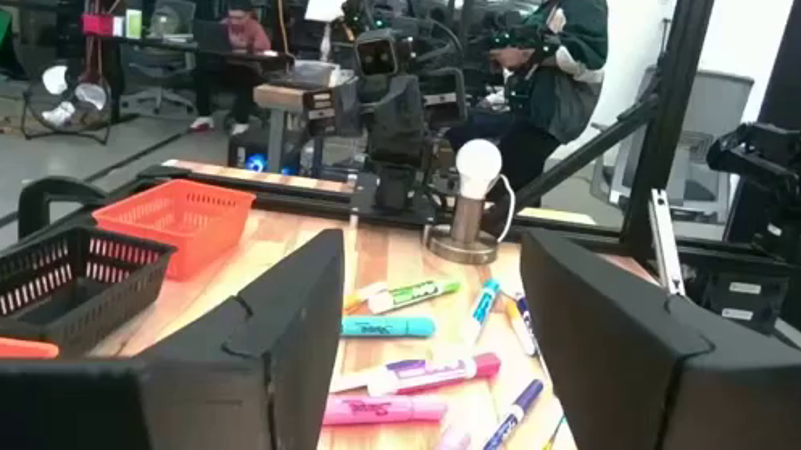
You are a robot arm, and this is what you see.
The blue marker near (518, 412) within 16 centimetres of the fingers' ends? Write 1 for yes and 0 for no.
0
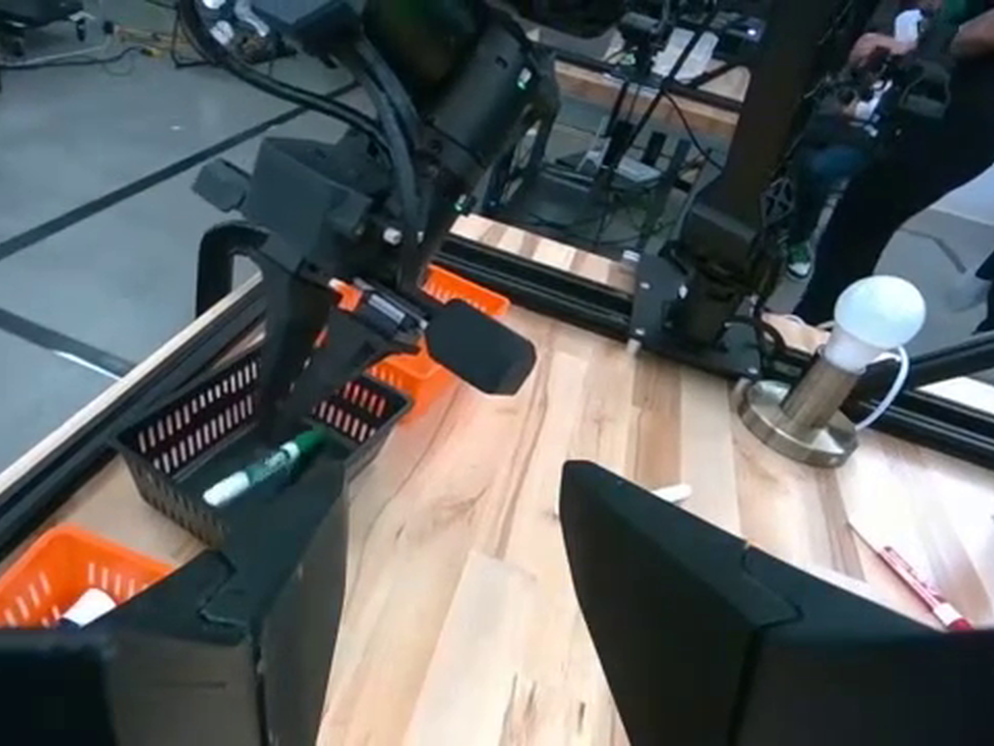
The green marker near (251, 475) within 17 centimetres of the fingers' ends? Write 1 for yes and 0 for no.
0
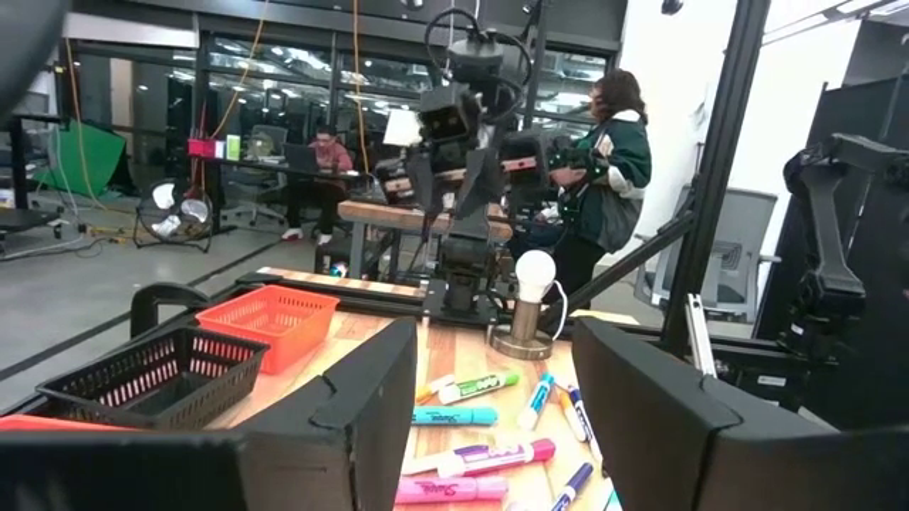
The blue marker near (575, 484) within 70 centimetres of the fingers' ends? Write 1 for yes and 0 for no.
1
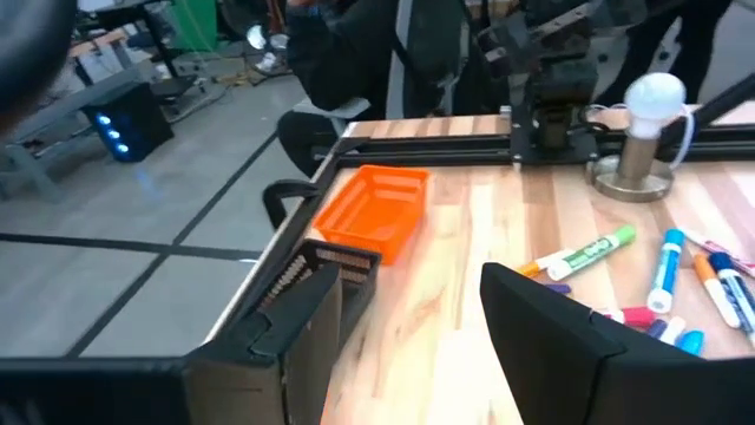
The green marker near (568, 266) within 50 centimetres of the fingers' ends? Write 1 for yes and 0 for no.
1
